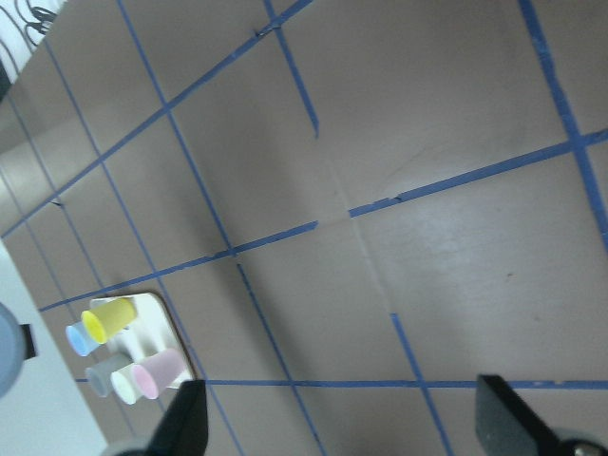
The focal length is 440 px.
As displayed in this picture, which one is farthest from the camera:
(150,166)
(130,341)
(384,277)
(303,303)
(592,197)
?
(130,341)

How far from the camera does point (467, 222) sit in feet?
1.508

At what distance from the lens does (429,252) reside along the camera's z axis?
0.497 meters

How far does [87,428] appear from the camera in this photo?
137.1cm

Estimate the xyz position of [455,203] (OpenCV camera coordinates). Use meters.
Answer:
(0.156, -0.025, 0.460)

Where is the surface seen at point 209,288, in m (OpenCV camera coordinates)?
(-0.167, 0.104, 0.764)

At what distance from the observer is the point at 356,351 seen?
0.614 meters

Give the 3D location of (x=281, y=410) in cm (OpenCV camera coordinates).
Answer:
(-4.2, 31.6, 76.4)

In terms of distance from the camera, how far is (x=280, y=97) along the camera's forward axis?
542 mm

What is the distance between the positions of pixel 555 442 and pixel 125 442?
1384mm

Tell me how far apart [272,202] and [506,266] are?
1.005ft

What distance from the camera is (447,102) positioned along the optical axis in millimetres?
430

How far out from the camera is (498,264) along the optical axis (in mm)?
456

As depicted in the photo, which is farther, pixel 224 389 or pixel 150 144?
pixel 224 389

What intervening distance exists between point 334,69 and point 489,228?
0.237 m

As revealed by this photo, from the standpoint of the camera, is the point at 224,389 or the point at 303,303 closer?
the point at 303,303

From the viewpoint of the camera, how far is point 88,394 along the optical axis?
130.4cm

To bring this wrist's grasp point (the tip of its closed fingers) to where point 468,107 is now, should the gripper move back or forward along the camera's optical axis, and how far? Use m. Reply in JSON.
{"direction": "forward", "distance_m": 0.261}

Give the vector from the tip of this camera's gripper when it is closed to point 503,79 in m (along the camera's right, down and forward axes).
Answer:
(0.166, -0.191, 0.236)

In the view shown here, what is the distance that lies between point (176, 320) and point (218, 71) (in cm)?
50.1

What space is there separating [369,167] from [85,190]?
64.9cm

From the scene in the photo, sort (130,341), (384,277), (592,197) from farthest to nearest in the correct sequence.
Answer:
(130,341)
(384,277)
(592,197)

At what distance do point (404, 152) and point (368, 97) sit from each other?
7.1 cm

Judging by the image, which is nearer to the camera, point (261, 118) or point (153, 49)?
point (261, 118)

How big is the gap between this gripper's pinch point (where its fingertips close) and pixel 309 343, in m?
0.519

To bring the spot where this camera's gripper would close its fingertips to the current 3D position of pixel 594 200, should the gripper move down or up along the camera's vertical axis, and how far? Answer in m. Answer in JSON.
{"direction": "up", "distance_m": 0.082}

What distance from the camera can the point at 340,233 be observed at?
0.560 m
